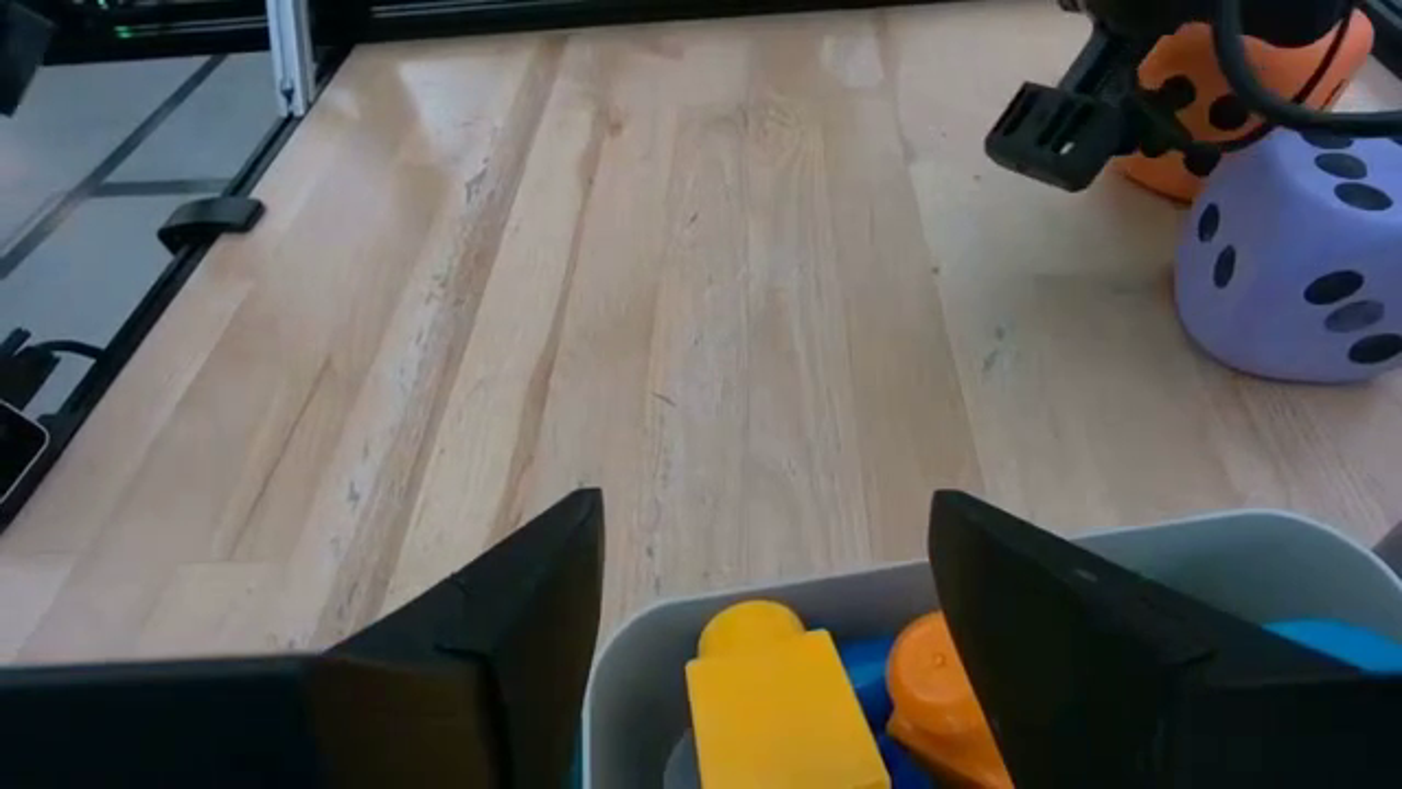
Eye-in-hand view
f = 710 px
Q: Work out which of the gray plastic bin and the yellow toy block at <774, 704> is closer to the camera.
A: The yellow toy block is the nearer one.
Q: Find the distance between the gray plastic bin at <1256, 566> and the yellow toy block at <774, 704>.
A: Close to 0.142m.
